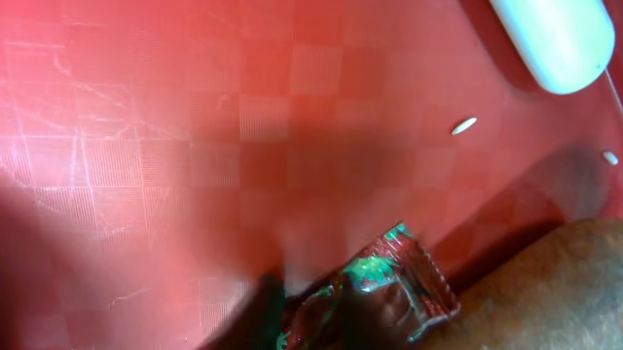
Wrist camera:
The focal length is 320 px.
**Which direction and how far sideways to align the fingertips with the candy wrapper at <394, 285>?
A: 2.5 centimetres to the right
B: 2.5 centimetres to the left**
A: 2.5 centimetres to the right

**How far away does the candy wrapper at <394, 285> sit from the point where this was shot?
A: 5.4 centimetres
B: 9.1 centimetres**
B: 9.1 centimetres

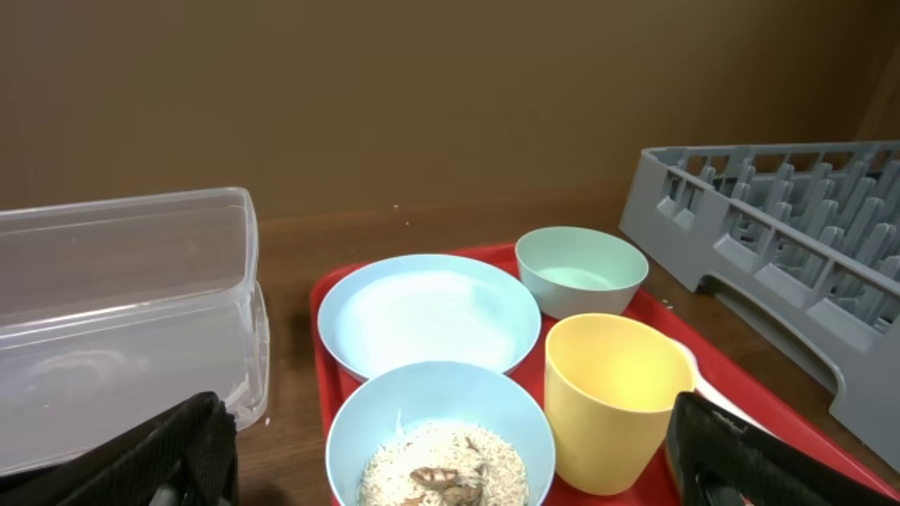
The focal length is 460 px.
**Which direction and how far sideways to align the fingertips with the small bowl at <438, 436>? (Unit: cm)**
0.7 centimetres to the left

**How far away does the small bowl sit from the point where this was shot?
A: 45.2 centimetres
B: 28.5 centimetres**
B: 28.5 centimetres

